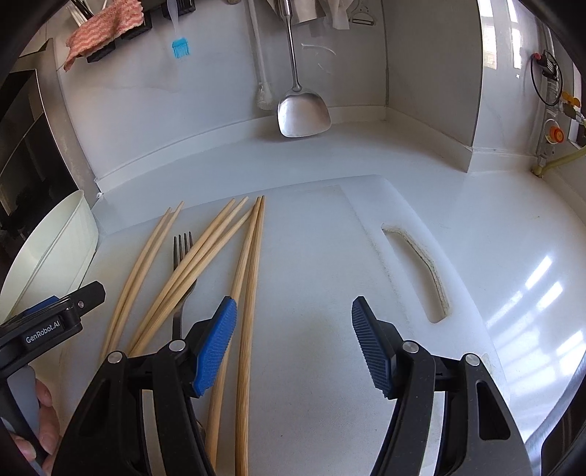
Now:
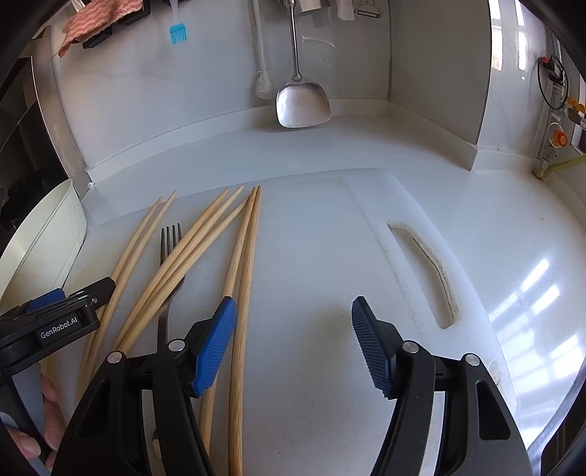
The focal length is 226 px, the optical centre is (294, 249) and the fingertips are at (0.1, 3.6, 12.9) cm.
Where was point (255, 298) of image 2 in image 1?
[261, 299]
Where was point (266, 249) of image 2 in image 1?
[270, 253]
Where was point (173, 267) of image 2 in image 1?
[185, 272]
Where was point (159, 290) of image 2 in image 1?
[173, 293]
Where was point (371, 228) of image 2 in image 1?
[365, 232]
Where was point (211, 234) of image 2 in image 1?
[220, 241]
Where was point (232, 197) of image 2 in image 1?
[239, 206]
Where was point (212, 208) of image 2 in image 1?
[220, 217]
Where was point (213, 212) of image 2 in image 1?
[221, 220]
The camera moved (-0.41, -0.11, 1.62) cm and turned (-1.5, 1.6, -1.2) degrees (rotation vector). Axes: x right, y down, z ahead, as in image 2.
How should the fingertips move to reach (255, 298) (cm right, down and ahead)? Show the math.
In image 1: (261, 299)
Lens distortion: small
With the camera's turn undone = (261, 299) rotated by (1.5, -1.6, 1.2) degrees = (254, 292)
Shift in y = 292 - 298 = -6 px, too small to triangulate
Depth ≈ 13.7 cm
Right of the camera = (x - centre x) · depth / focal length = (255 - 294) · 13.7 / 226 = -2.4 cm
Down from the camera = (y - centre y) · depth / focal length = (298 - 249) · 13.7 / 226 = 3.0 cm
From the fingertips = (right, down, depth) - fingertips = (-2.4, 3.0, 13.7) - (0.1, 3.6, 12.9) = (-2.5, -0.6, 0.8) cm
Between the fingers? maybe
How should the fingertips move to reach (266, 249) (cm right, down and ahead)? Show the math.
In image 1: (270, 253)
Lens distortion: small
With the camera's turn undone = (270, 253) rotated by (1.5, -1.6, 1.2) degrees = (264, 247)
Shift in x = 264 - 266 = -2 px, too small to triangulate
Depth ≈ 16.3 cm
Right of the camera = (x - centre x) · depth / focal length = (266 - 294) · 16.3 / 226 = -2.0 cm
Down from the camera = (y - centre y) · depth / focal length = (249 - 249) · 16.3 / 226 = 0.0 cm
From the fingertips = (right, down, depth) - fingertips = (-2.0, 0.0, 16.3) - (0.1, 3.6, 12.9) = (-2.1, -3.6, 3.4) cm
Between the fingers? no
